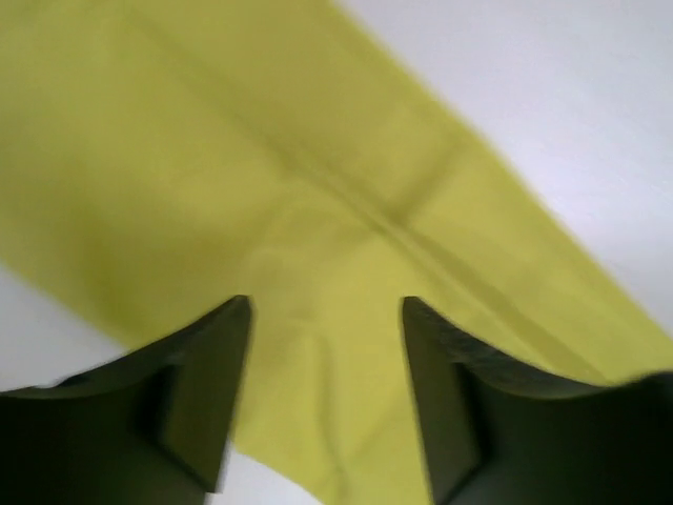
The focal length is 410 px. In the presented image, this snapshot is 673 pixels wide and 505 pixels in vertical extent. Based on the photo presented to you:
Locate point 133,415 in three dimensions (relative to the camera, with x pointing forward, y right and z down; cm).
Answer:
(6.5, -3.3, 2.5)

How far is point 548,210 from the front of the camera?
0.948 feet

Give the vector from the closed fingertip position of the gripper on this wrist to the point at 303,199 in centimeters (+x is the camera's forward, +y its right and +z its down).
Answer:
(13.1, -1.9, -5.6)

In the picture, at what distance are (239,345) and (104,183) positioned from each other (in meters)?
0.208

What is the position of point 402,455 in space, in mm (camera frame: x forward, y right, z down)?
(293, 45, 141)

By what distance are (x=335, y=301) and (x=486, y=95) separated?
0.176 metres

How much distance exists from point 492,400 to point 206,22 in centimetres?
29.9

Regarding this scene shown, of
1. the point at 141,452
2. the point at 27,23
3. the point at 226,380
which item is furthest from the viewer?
the point at 27,23

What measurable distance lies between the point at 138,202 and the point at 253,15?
0.148m

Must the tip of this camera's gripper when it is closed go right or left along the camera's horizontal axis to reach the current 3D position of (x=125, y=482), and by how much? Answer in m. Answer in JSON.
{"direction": "left", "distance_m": 0.030}

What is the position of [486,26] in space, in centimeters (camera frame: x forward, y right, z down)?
(28.0, 10.1, -15.9)

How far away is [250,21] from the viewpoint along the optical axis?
273 mm

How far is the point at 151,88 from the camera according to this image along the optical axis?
0.275 meters

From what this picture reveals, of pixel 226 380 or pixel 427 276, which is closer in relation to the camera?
pixel 226 380

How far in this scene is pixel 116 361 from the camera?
8.5cm

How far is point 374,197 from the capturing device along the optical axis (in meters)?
0.281

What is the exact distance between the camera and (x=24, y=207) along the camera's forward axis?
0.276 metres

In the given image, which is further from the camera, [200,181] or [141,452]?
[200,181]

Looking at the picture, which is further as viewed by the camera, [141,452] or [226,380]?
[226,380]

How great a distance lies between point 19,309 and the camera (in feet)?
0.924

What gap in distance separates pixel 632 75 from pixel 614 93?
17 mm

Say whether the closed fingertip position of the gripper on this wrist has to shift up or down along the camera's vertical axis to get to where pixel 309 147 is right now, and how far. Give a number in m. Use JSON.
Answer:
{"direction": "up", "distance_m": 0.091}

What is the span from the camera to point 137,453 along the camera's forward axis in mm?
67

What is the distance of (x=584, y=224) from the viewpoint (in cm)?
29.1

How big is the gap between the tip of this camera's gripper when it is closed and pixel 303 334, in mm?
140

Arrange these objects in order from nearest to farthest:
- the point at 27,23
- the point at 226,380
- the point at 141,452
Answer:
the point at 141,452 < the point at 226,380 < the point at 27,23

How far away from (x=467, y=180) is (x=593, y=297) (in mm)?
125
